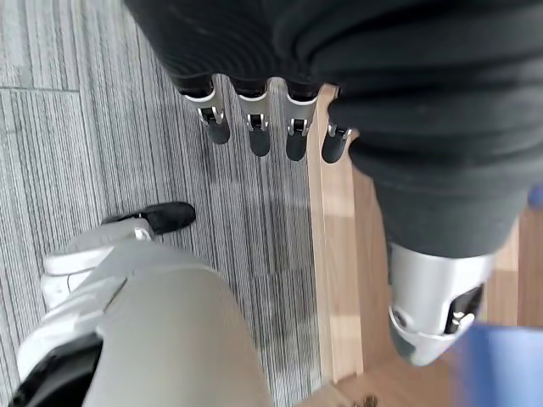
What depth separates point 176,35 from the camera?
71 mm

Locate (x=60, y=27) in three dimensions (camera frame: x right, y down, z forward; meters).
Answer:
(-0.405, -0.356, 0.489)

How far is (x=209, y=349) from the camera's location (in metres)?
0.132

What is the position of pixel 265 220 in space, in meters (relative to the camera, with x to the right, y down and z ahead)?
(-0.030, 0.004, 0.690)

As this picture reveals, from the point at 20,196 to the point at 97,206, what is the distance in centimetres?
12.2

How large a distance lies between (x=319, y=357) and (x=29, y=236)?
761 millimetres

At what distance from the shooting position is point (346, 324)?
732mm

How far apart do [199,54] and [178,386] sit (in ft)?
0.404

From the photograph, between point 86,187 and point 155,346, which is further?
point 86,187

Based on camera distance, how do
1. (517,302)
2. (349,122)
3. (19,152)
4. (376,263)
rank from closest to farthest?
(349,122)
(517,302)
(19,152)
(376,263)

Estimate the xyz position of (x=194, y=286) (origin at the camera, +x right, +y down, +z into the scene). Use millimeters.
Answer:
(-54, 44, 172)

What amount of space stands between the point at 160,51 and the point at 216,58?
18 mm

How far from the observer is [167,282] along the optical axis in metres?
0.171

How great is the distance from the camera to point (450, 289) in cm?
7.3

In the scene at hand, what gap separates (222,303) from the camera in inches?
6.68

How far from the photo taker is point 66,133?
1.663 ft

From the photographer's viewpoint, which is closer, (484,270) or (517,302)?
(484,270)

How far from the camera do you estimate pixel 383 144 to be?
0.066 meters

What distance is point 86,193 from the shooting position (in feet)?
1.728

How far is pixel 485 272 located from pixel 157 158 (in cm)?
60.9

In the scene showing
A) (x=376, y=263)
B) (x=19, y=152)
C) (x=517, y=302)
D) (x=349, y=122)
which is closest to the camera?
(x=349, y=122)

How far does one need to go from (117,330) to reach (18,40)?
63.2 cm

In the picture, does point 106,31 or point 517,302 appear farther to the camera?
point 106,31
